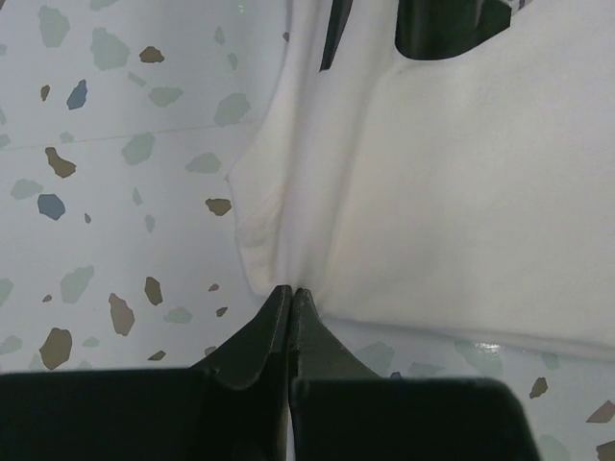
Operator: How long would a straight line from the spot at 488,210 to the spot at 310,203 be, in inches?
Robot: They're about 3.1 inches apart.
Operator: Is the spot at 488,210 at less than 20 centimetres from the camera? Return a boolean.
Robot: True
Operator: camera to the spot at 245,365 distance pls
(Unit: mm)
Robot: About 76 millimetres from the camera.
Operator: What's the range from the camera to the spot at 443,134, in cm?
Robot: It's 16.5 centimetres away.
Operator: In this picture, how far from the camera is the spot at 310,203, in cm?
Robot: Roughly 16.7 centimetres from the viewpoint.
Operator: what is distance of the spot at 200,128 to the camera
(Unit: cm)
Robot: Roughly 17.9 centimetres from the viewpoint.
